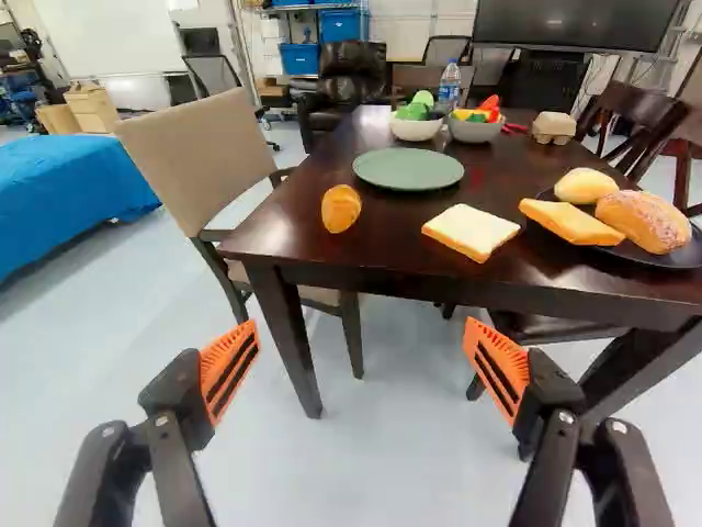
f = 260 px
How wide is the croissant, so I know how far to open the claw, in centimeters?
7.0cm.
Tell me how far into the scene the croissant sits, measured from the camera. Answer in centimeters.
42.1cm.
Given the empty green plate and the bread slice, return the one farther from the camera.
The empty green plate.
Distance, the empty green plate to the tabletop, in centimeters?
35.4cm.
